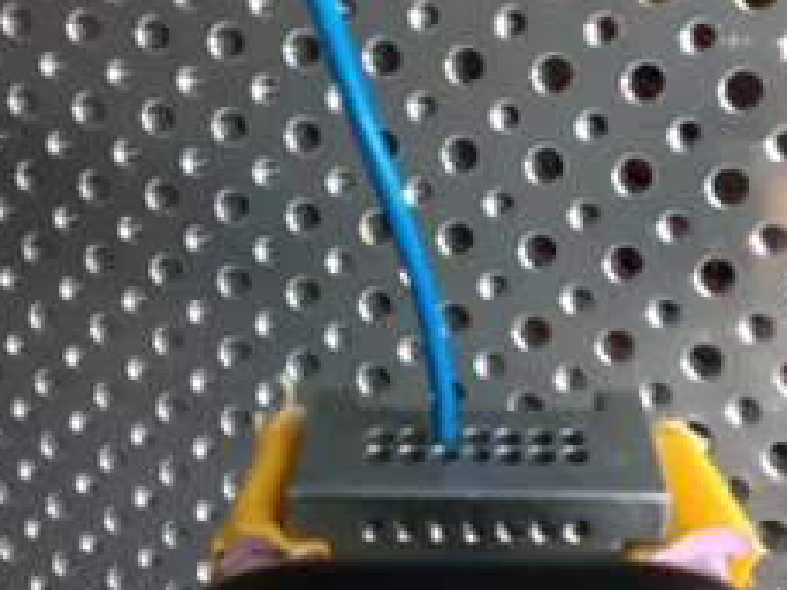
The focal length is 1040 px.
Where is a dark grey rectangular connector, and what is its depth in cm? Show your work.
Pixel: (547, 488)
Endpoints: (295, 476), (661, 476)
Span in the image = 661 − 295 = 366 px
Real span ≈ 4.0 cm
Depth = focal length × real span / span in the image = 1040 × 4.0 / 366 = 11.4 cm
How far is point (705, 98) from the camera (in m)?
0.217
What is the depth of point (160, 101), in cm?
25.9
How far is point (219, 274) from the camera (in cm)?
26.9
